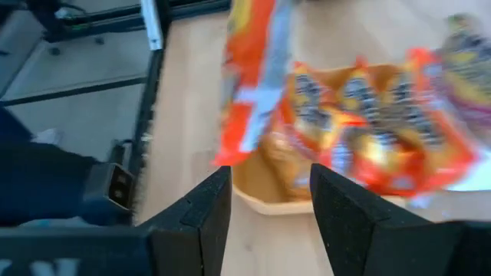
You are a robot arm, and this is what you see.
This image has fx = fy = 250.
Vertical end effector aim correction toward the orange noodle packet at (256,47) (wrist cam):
Up.
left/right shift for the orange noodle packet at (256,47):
Left by 0.4 centimetres.
